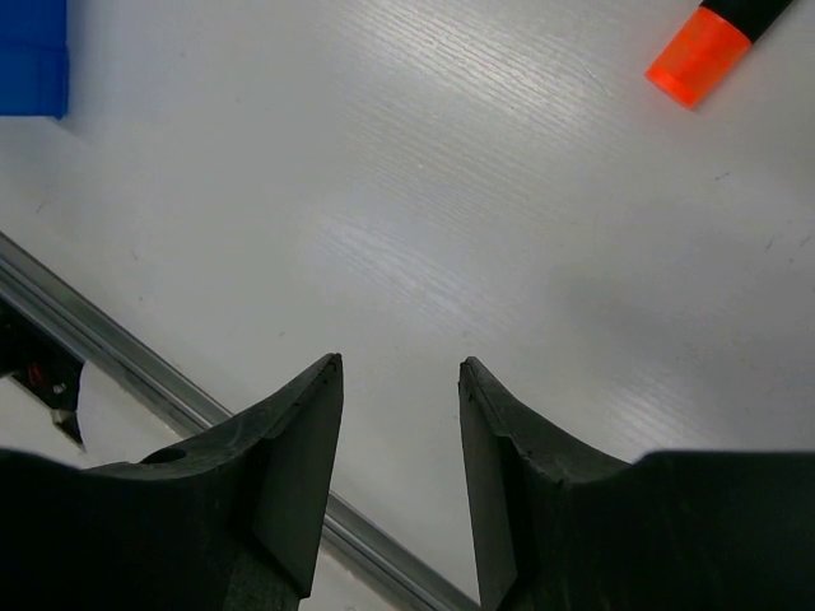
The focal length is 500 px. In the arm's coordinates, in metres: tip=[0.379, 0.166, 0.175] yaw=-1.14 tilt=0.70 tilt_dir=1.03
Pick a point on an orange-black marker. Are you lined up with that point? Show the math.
Orange-black marker: at (722, 28)
Spot straight below the gripper: (528, 260)
Error right in the picture: about 0.078 m
Error up in the picture: about 0.109 m
Picture right, in the arm's axes = (cos(yaw), sin(yaw)) = (cos(-1.14), sin(-1.14)) = (0.418, -0.909)
Picture up, in the arm's axes = (-sin(yaw), cos(yaw)) = (0.909, 0.418)
Move = error right * picture right + error up * picture up = 0.078 * (0.418, -0.909) + 0.109 * (0.909, 0.418) = (0.132, -0.025) m
New position = tip + move = (0.379, 0.166) + (0.132, -0.025) = (0.511, 0.141) m
Length of the move = sqrt(0.132^2 + (-0.025)^2) = 0.134 m
Lined up (within 0.02 m)? 0.134 >= 0.02, so no
